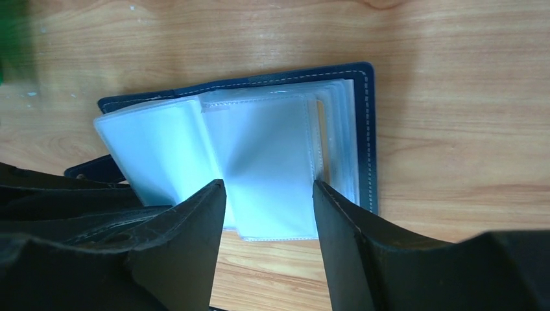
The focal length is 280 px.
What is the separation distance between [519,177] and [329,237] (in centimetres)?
9.7

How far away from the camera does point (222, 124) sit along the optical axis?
0.14 meters

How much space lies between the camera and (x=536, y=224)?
0.14 meters

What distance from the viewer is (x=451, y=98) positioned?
0.12 m

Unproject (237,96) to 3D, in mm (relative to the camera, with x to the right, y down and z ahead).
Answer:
(-17, -29, 138)

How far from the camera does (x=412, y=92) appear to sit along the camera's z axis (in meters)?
0.13

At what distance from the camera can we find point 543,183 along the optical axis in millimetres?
128

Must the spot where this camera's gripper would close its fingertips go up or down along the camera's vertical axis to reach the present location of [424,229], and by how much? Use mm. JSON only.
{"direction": "down", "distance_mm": 25}

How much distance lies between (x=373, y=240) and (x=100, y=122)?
15.3cm

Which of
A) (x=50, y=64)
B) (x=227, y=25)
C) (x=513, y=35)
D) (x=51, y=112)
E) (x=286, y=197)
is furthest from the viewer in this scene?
(x=51, y=112)

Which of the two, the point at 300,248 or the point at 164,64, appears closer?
the point at 164,64

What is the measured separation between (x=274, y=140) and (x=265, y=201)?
40 mm

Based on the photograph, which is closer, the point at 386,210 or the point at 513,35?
the point at 513,35

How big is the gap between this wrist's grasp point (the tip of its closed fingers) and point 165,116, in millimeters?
65

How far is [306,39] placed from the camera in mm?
127

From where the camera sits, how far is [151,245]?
0.208 ft

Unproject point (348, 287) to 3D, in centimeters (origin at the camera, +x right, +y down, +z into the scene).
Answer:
(2.4, 4.2, 8.7)

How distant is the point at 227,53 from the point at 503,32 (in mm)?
118

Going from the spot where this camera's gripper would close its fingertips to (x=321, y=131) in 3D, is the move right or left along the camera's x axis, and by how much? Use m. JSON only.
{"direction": "right", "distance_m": 0.030}

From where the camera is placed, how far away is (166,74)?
157mm

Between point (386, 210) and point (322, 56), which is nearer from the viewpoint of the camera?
point (322, 56)

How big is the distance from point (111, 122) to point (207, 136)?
0.183 ft

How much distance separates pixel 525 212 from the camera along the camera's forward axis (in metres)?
0.14

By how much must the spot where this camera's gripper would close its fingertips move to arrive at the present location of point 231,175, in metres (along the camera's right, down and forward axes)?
(-0.017, -0.006, 0.007)

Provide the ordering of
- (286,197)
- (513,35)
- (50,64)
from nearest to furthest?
1. (513,35)
2. (286,197)
3. (50,64)

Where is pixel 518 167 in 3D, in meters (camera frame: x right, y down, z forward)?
(0.115, 0.006, 0.128)

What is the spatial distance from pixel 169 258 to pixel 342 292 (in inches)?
2.37
